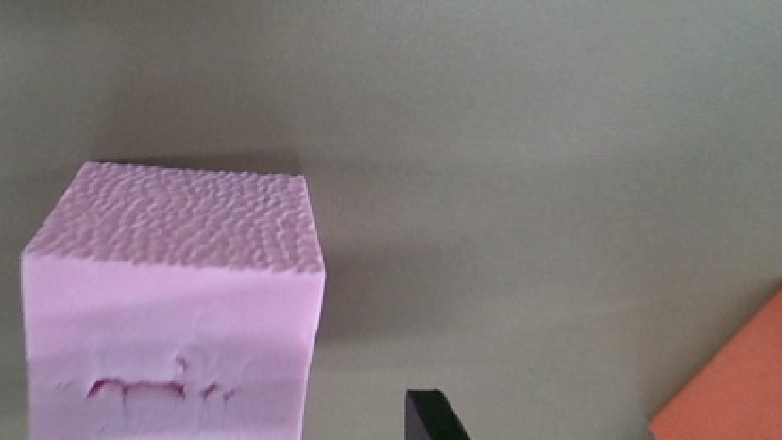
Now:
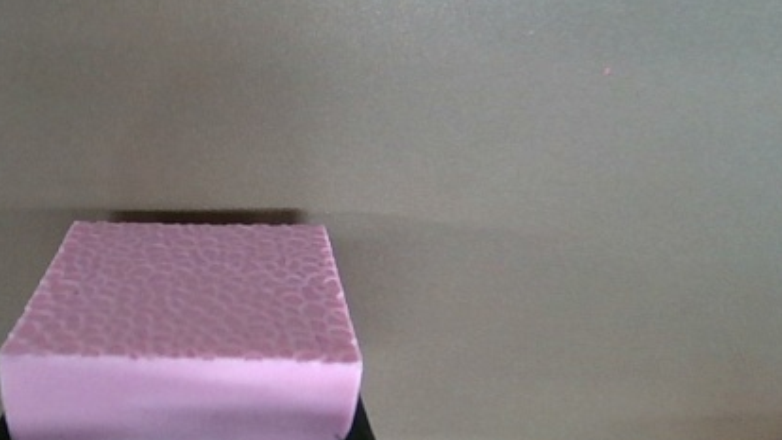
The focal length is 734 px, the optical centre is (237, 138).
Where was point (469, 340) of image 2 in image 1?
[366, 272]
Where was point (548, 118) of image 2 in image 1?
[377, 45]
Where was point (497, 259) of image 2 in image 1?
[369, 189]
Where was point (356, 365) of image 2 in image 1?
moved
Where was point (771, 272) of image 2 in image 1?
[654, 151]
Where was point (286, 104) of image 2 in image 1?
[128, 85]
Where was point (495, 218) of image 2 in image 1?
[355, 150]
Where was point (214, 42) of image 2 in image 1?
[49, 43]
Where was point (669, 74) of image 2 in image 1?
out of view
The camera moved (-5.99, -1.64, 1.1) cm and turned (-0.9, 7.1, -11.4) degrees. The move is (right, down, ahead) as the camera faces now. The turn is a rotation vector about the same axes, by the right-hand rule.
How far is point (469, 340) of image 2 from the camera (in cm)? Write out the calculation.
In image 1: (366, 272)
Lens distortion: small
Without the rotation = (366, 272) rotated by (0.9, -7.1, 11.4) degrees = (247, 272)
Parallax in x = 247 - 469 = -222 px
Pixels from centre = 247 - 237 = 10 px
Depth = (focal length × move right - pixels from centre × move ahead) / parallax = (734 × (-5.99) - 10 × 1.1) / (-222) = (-4396.66 - 11) / (-222) = -4407.66 / (-222) = 19.9 cm
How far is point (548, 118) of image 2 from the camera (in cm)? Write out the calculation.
In image 1: (377, 45)
Lens distortion: small
Without the rotation = (377, 45) rotated by (0.9, -7.1, 11.4) degrees = (302, 55)
Parallax in x = 302 - 548 = -246 px
Pixels from centre = 302 - 237 = 65 px
Depth = (focal length × move right - pixels from centre × move ahead) / parallax = (734 × (-5.99) - 65 × 1.1) / (-246) = (-4396.66 - 71.5) / (-246) = -4468.16 / (-246) = 18.2 cm
